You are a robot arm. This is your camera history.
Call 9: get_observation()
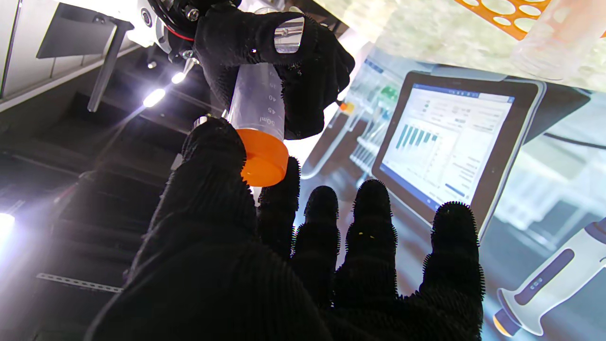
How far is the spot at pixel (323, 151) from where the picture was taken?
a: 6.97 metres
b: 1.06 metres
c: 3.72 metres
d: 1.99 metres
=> b: 1.06 metres
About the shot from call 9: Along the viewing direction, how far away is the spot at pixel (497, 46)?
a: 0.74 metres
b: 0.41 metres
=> b: 0.41 metres
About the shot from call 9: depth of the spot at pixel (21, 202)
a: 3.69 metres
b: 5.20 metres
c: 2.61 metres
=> c: 2.61 metres
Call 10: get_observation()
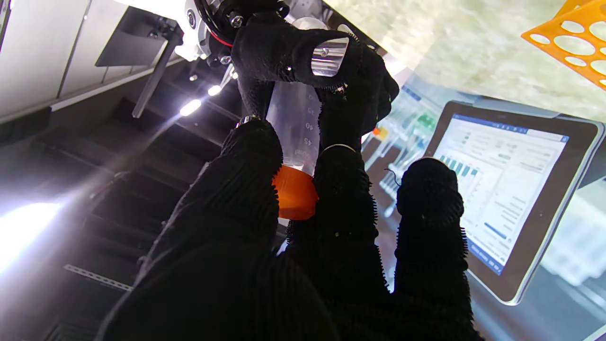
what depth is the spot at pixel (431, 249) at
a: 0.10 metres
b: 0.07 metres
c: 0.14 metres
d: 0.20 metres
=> a: 0.10 metres
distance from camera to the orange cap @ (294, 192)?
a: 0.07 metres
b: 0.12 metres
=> b: 0.12 metres
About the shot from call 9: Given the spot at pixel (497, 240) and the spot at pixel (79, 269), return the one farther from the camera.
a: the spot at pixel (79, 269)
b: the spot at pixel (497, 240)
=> a: the spot at pixel (79, 269)
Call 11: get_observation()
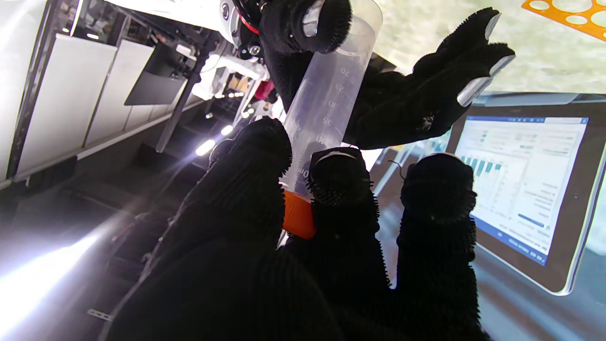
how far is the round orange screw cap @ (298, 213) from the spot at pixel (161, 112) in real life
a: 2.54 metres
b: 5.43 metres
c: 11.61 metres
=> b: 5.43 metres
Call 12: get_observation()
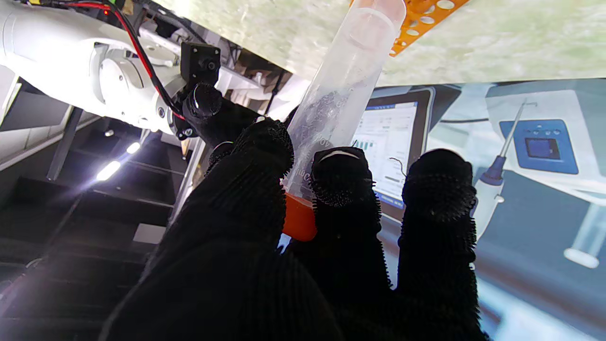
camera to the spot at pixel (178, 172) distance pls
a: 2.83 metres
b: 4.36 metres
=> b: 4.36 metres
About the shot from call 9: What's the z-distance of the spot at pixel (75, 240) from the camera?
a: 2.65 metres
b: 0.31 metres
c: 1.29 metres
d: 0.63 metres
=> a: 2.65 metres
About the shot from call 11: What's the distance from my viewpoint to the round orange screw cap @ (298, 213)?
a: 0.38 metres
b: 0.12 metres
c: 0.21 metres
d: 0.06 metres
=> b: 0.12 metres
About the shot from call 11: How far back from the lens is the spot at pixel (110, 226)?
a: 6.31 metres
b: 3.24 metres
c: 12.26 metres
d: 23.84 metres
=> b: 3.24 metres
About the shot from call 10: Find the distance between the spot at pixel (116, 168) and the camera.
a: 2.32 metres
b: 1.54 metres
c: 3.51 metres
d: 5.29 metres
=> c: 3.51 metres
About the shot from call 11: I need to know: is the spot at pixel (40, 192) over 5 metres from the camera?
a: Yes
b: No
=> b: No
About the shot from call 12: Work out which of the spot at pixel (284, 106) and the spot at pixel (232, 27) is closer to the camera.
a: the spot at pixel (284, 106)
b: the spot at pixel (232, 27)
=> b: the spot at pixel (232, 27)
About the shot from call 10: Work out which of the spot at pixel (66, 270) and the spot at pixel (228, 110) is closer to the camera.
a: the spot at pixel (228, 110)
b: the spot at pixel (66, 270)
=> b: the spot at pixel (66, 270)
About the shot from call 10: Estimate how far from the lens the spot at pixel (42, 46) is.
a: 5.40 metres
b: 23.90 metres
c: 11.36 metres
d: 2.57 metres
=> d: 2.57 metres
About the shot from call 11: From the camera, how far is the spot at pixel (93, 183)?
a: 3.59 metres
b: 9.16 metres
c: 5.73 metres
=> a: 3.59 metres
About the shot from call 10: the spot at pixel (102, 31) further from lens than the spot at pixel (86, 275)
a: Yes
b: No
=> a: Yes
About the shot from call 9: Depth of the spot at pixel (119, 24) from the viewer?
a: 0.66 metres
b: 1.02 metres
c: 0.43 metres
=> b: 1.02 metres
